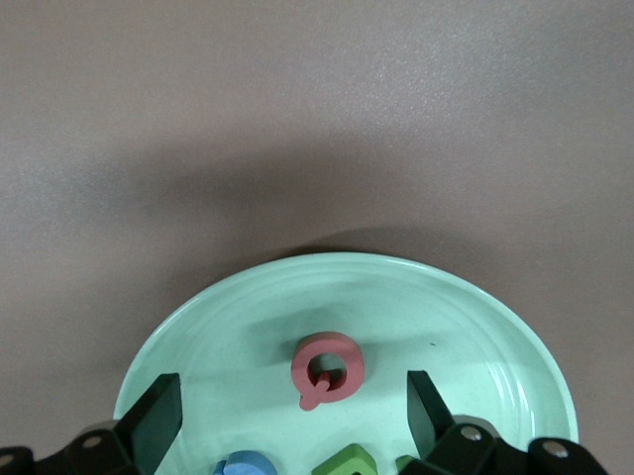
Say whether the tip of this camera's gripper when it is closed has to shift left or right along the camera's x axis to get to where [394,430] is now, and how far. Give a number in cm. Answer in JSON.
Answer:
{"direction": "right", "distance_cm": 4.7}

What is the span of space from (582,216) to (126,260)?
0.20m

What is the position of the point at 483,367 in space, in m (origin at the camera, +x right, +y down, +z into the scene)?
(0.074, 0.058, 0.171)

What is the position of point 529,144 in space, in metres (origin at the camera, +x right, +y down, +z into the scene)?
(0.083, -0.037, 0.150)

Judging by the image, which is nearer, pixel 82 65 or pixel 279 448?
pixel 82 65

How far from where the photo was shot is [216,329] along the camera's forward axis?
6.69 inches

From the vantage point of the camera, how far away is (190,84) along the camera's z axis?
14.9 cm

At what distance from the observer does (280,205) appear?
16.0cm

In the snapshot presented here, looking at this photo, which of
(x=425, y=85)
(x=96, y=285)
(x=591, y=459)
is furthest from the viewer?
(x=96, y=285)

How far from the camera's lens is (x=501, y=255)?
0.16 metres

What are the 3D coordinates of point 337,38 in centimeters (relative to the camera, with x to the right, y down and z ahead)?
(0.7, -7.5, 14.2)

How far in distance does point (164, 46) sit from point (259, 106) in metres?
0.04

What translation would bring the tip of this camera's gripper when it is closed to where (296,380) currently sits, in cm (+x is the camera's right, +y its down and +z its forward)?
(0.1, 0.3, 0.7)

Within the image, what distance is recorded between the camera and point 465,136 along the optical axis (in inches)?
5.91

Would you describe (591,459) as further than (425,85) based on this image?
No

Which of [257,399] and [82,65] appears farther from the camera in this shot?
[257,399]

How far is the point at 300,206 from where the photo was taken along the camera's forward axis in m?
0.16

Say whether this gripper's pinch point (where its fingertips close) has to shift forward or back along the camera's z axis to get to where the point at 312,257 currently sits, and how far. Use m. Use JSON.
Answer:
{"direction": "back", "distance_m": 0.024}

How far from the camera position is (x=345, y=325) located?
17.0 centimetres

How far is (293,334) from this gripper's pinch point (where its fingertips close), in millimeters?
19

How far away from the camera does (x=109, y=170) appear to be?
159mm

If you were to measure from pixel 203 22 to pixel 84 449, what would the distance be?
0.14 meters

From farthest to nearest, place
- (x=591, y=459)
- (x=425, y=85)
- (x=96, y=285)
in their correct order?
(x=96, y=285) > (x=425, y=85) > (x=591, y=459)

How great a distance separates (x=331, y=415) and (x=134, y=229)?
0.12 meters

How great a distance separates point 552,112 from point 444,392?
5.06 inches

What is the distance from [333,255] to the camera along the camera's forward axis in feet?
0.46

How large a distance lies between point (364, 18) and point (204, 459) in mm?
213
